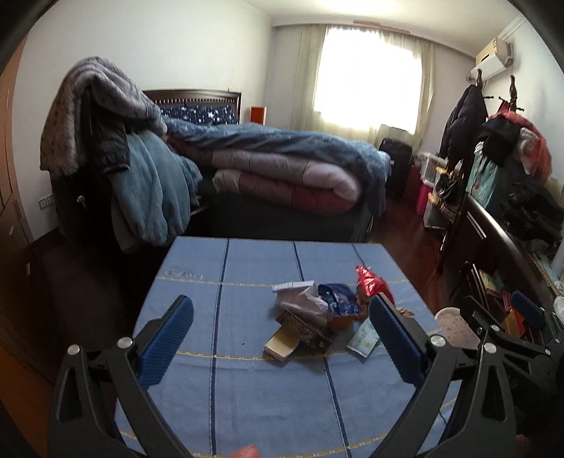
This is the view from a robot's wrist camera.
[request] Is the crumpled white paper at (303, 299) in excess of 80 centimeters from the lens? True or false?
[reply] False.
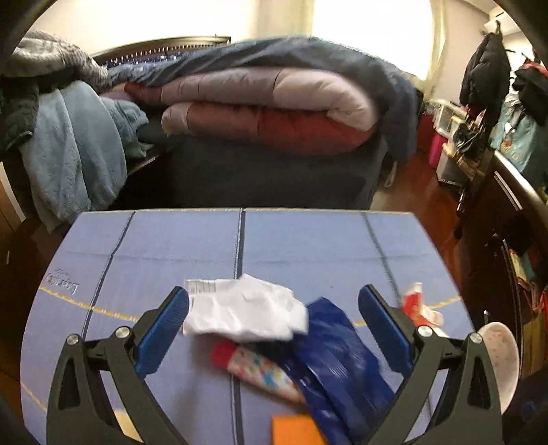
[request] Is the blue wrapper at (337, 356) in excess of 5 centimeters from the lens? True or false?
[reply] True.
